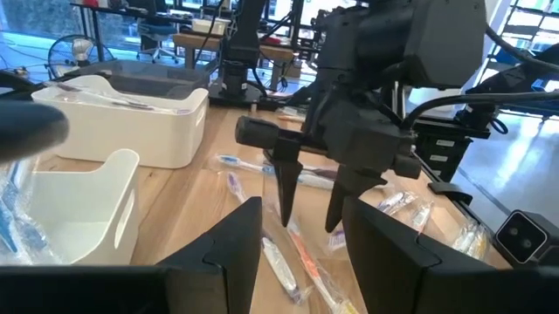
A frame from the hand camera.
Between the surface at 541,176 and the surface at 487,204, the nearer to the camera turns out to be the surface at 487,204.
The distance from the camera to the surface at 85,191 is 0.26 m.
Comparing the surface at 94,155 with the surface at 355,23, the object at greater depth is the surface at 94,155.
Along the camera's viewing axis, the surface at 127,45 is 3.58 m out.
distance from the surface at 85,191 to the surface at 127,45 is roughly 4.06 m
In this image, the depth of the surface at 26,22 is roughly 3.74 m.
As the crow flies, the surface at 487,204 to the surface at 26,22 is 5.65 m.
